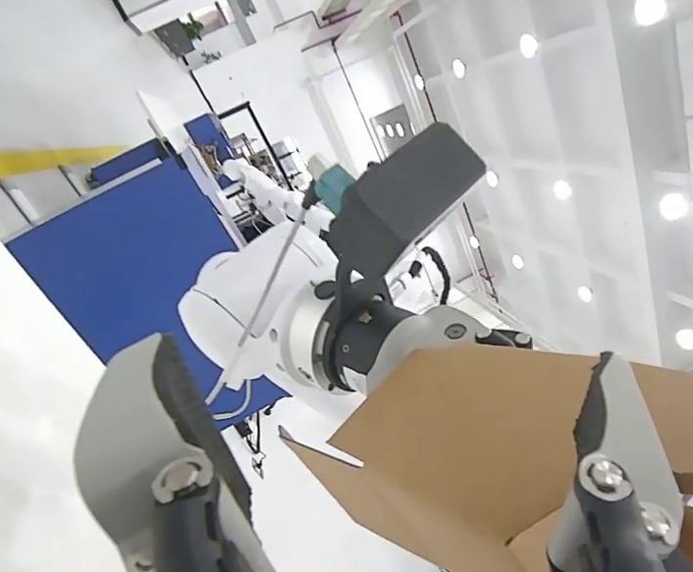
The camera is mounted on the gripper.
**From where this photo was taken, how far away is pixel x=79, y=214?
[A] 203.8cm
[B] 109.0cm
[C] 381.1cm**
B

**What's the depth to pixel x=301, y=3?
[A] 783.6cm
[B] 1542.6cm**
A

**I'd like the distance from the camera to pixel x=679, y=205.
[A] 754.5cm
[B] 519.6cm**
B

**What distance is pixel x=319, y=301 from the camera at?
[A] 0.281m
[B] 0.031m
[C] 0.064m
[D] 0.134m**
A

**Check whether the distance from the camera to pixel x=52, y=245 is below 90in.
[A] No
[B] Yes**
B

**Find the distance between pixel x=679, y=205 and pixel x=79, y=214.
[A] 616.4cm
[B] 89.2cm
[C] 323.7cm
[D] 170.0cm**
A

